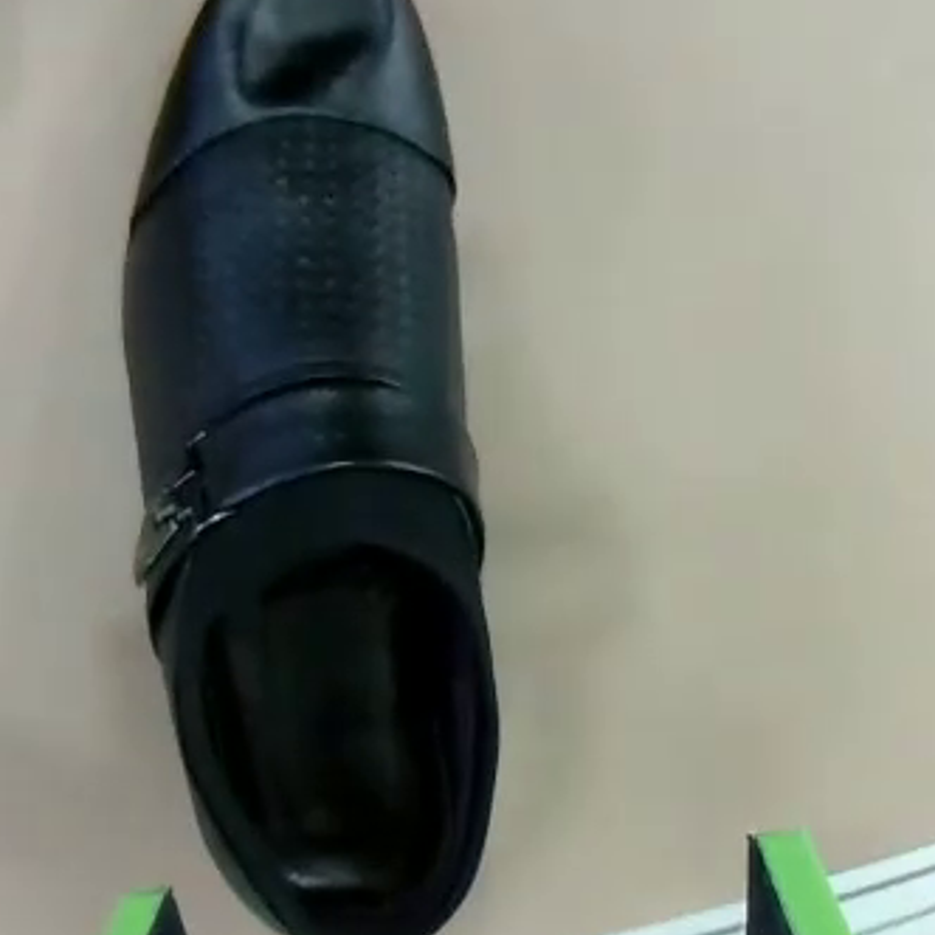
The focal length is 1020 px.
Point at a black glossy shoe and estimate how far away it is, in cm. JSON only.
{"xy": [311, 547], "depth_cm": 20.7}
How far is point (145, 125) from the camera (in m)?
0.265
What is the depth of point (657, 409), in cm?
31.1
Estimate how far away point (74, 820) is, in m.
0.302
